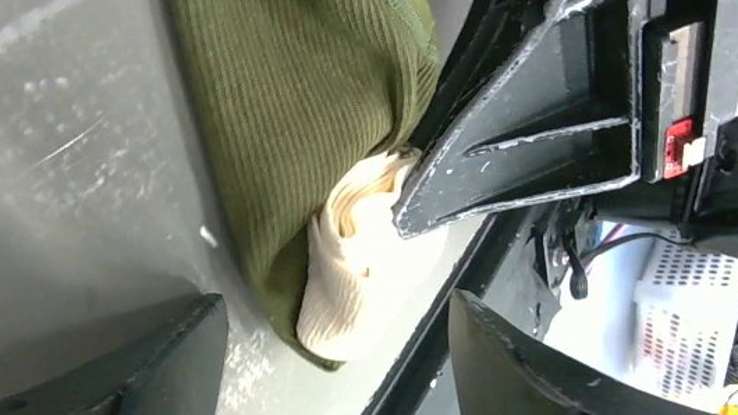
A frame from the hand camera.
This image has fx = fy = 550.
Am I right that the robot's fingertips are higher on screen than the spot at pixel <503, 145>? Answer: No.
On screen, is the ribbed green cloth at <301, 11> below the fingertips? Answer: No.
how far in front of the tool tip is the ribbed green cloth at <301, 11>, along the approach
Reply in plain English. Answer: In the gripper's forward direction, the gap from the tips to the ribbed green cloth at <301, 11> measures 46 millimeters.
